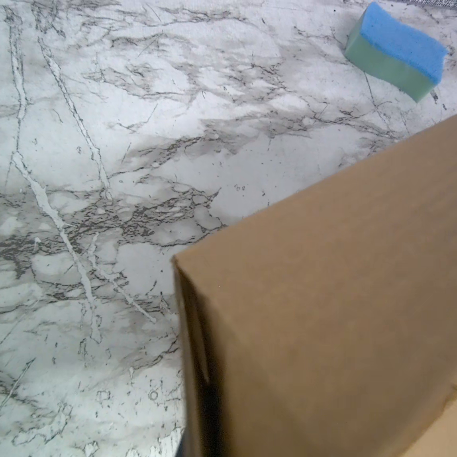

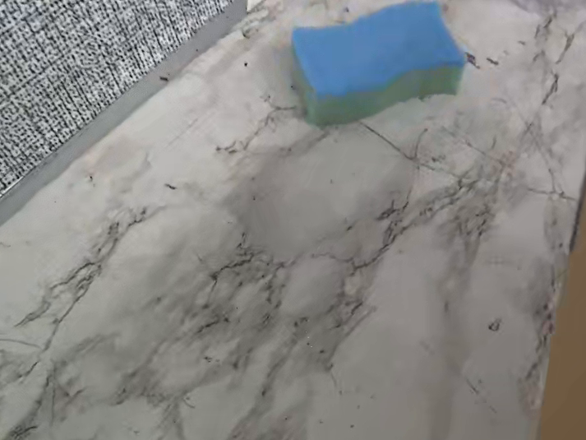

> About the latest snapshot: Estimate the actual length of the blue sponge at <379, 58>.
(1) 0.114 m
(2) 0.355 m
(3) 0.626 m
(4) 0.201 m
(1)
